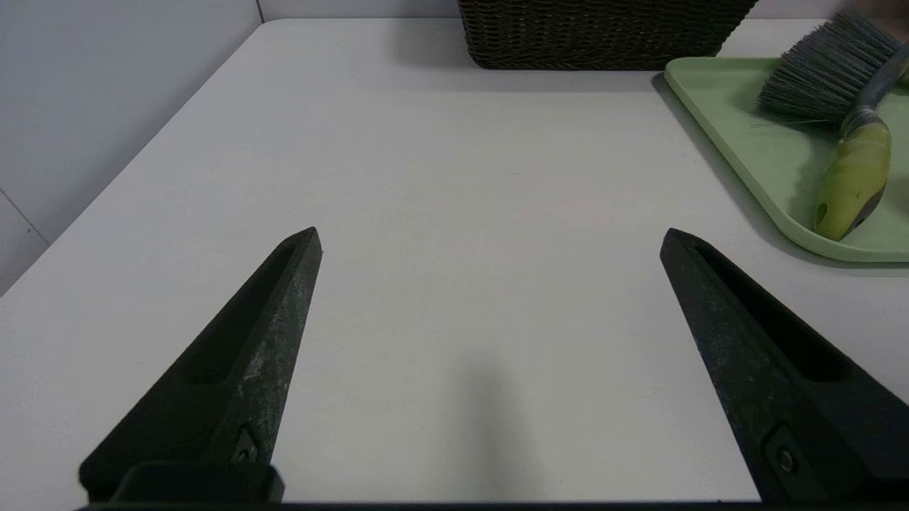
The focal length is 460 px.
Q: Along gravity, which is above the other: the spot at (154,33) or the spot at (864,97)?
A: The spot at (154,33).
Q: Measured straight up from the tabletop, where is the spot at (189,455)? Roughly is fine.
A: 12 cm.
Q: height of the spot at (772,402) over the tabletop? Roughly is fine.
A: 11 cm.
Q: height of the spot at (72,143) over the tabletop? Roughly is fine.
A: 3 cm.
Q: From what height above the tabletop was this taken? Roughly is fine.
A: 19 cm.
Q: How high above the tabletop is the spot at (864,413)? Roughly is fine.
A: 12 cm.
